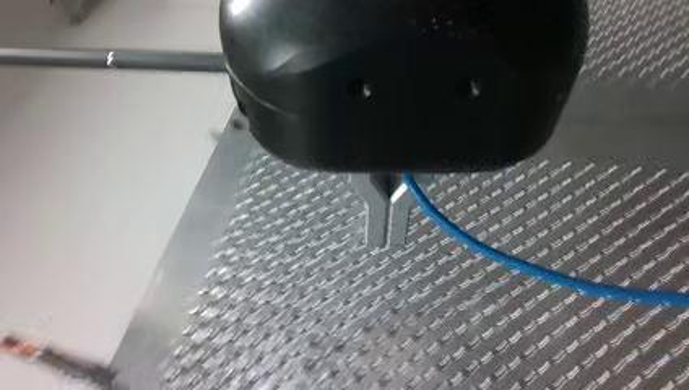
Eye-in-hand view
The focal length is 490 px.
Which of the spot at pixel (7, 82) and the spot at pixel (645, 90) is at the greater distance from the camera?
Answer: The spot at pixel (7, 82), by depth.
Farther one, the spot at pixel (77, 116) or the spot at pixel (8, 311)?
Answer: The spot at pixel (77, 116) is the farther one.
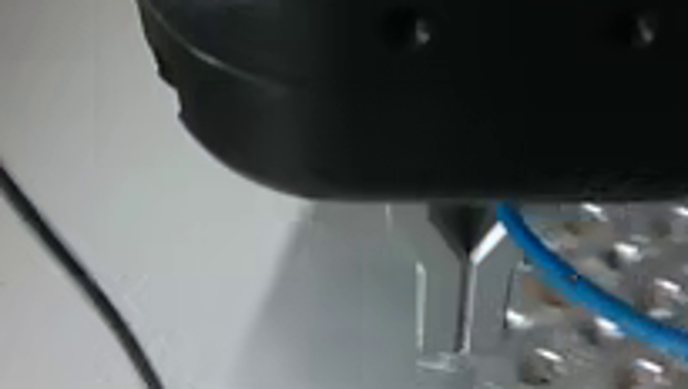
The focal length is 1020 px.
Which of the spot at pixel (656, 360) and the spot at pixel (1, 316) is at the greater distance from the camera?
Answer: The spot at pixel (1, 316), by depth.
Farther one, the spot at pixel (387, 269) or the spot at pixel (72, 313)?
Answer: The spot at pixel (72, 313) is the farther one.
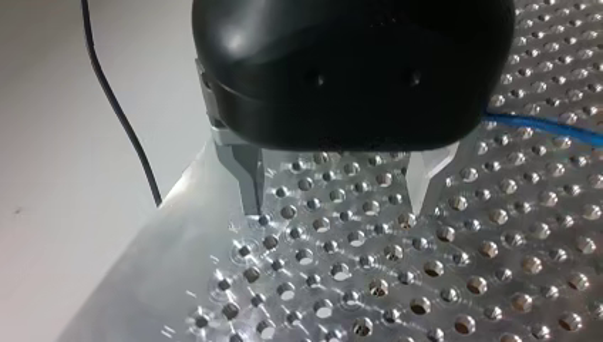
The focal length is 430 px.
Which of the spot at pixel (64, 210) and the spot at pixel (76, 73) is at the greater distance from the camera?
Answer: The spot at pixel (76, 73), by depth.
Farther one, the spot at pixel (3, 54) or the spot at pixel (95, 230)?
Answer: The spot at pixel (3, 54) is the farther one.
